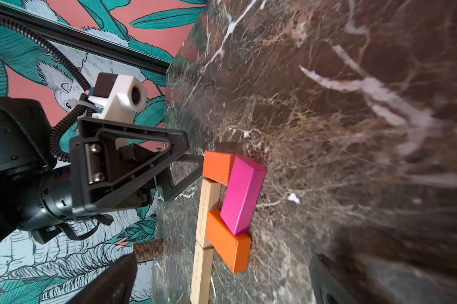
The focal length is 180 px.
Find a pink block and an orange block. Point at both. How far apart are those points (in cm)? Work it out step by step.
Pink block: at (249, 172), depth: about 14.4 cm
Orange block: at (231, 245), depth: about 15.8 cm
Offset in the image plane: about 6.3 cm
Depth offset = 15.8 - 14.4 = 1.4 cm
Total distance = sqrt(offset in the image plane^2 + depth offset^2) = sqrt(6.3^2 + 1.4^2) = 6.5 cm
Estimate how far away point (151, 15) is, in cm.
37.0
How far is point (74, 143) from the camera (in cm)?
13.0
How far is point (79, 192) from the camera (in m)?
0.122
